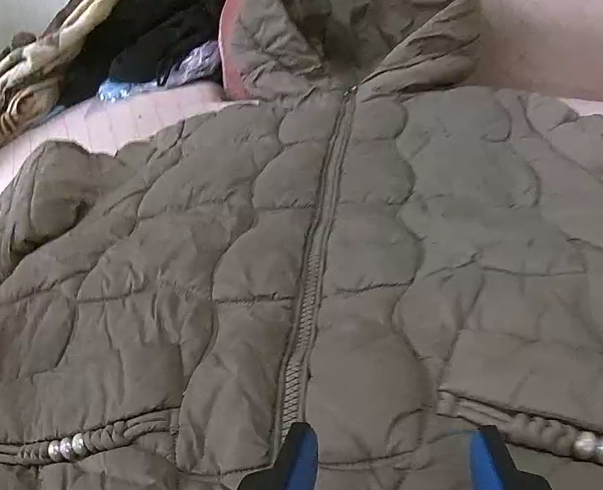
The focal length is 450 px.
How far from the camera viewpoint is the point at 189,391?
0.20m

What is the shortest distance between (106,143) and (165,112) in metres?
0.10

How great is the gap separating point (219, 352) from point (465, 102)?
13.62 inches

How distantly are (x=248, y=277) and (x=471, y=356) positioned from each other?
0.440ft

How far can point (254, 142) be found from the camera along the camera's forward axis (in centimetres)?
40.2

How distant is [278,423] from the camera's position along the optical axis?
0.18m

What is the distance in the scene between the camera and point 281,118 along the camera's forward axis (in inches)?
17.28

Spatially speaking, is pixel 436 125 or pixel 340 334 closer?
pixel 340 334

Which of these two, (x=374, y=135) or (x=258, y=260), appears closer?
(x=258, y=260)

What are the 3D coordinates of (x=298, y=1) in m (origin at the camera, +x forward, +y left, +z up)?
(0.505, 0.018, 0.310)

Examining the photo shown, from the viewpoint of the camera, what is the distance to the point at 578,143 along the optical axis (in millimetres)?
315

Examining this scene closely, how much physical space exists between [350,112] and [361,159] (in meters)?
0.09

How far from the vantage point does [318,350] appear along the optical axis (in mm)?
203

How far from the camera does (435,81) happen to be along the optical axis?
450 mm

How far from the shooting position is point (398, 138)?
37.9 centimetres

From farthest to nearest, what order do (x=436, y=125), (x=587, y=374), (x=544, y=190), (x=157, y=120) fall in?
1. (x=157, y=120)
2. (x=436, y=125)
3. (x=544, y=190)
4. (x=587, y=374)

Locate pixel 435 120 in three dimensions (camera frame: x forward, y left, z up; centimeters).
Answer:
(39.1, -11.9, 11.9)
